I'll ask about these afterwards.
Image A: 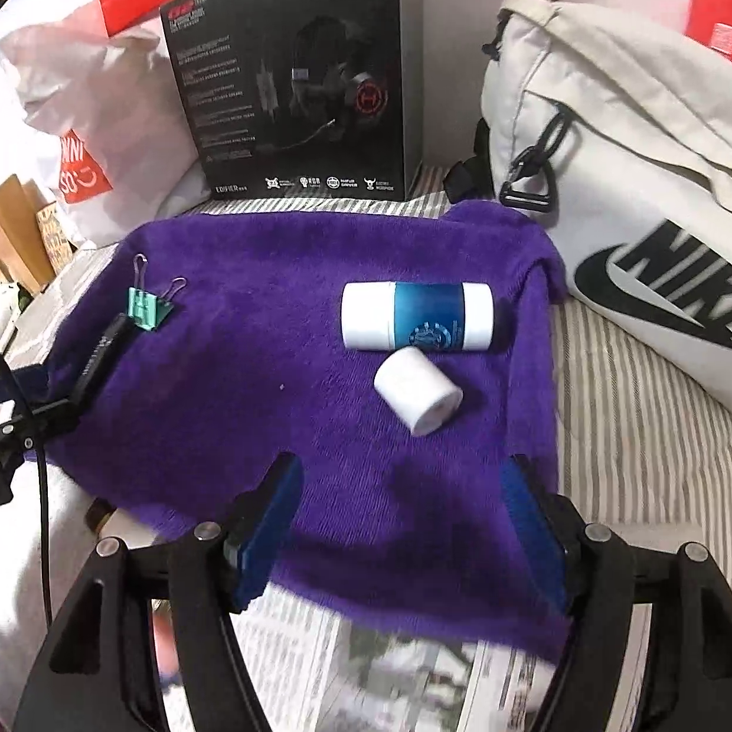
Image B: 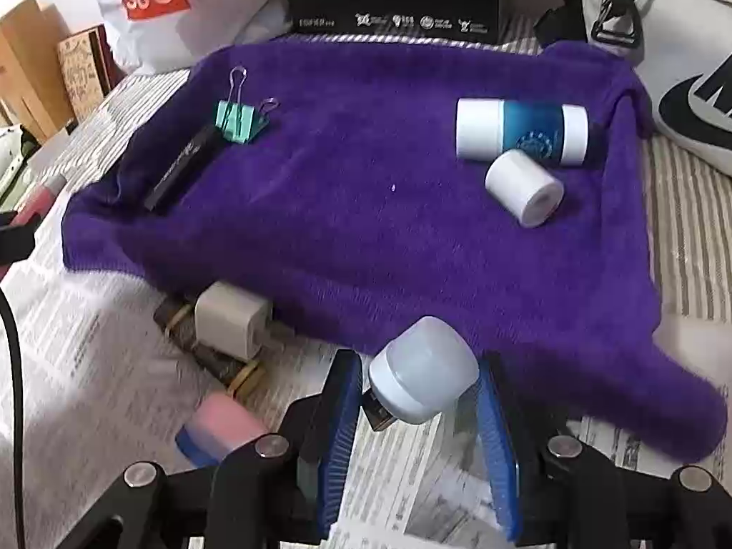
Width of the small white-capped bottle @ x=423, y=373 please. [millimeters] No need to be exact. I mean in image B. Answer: 22
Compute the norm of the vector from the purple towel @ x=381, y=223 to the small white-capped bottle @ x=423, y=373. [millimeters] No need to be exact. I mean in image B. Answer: 142
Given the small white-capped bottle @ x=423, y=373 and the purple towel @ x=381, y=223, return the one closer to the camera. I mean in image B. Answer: small white-capped bottle
